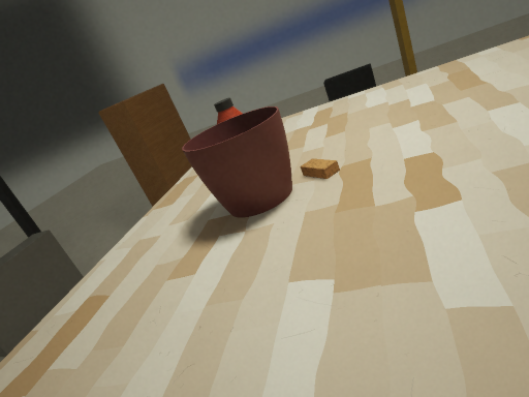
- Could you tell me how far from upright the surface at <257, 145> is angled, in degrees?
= 5
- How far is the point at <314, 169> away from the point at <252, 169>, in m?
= 0.10
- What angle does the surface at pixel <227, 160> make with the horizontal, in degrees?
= 84
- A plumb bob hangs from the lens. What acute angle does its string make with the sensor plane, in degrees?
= 22
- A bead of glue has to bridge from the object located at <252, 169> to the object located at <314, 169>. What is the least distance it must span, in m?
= 0.02
